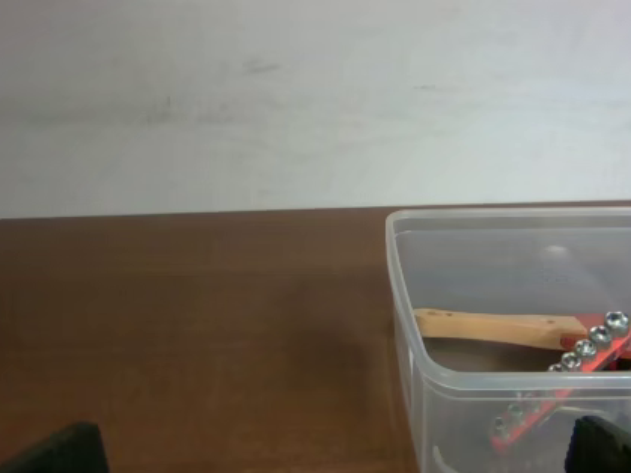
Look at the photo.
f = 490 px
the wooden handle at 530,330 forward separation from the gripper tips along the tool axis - 235 mm
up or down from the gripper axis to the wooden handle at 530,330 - down
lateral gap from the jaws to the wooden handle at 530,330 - 142 mm right
